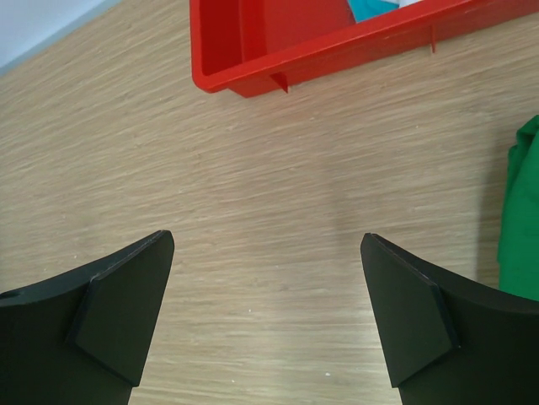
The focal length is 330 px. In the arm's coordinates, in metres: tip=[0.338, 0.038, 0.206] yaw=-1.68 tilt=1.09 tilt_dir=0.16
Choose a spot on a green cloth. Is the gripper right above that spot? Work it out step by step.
Green cloth: at (519, 238)
Where the gripper would land: (359, 248)
Offset right in the picture ≈ 0.119 m
Offset up in the picture ≈ 0.005 m
Picture right, in the arm's axes = (cos(yaw), sin(yaw)) = (cos(-1.68), sin(-1.68)) = (-0.109, -0.994)
Picture up, in the arm's axes = (-sin(yaw), cos(yaw)) = (0.994, -0.109)
Move = offset right × picture right + offset up × picture up = 0.119 × (-0.109, -0.994) + 0.005 × (0.994, -0.109) = (-0.008, -0.119) m
Goal = tip + move = (0.338, 0.038) + (-0.008, -0.119) = (0.330, -0.081) m
Length of the move = √((-0.008)² + (-0.119)²) = 0.119 m
Lined up (within 0.02 m)? 0.119 ≥ 0.02, so no
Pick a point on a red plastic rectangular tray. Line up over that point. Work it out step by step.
Red plastic rectangular tray: at (253, 46)
Where the gripper would land: (359, 248)
Offset right in the picture ≈ -0.111 m
Offset up in the picture ≈ 0.236 m
Picture right, in the arm's axes = (cos(yaw), sin(yaw)) = (cos(-1.68), sin(-1.68)) = (-0.109, -0.994)
Picture up, in the arm's axes = (-sin(yaw), cos(yaw)) = (0.994, -0.109)
Move = offset right × picture right + offset up × picture up = -0.111 × (-0.109, -0.994) + 0.236 × (0.994, -0.109) = (0.247, 0.085) m
Goal = tip + move = (0.338, 0.038) + (0.247, 0.085) = (0.585, 0.123) m
Length of the move = √(0.247² + 0.085²) = 0.261 m
Lined up before the move (within 0.02 m)? 0.261 ≥ 0.02, so no
